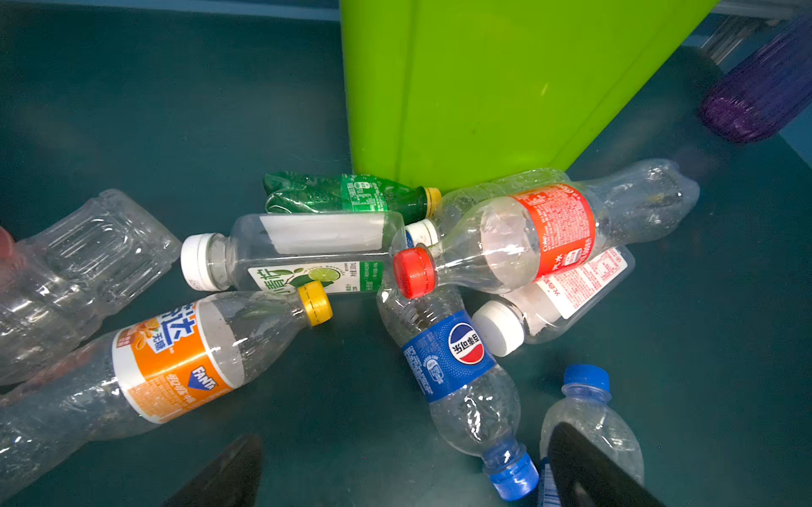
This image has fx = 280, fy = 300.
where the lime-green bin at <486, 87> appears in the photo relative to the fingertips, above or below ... above
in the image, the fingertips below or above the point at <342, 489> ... above
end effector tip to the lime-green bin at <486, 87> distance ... 211 millimeters
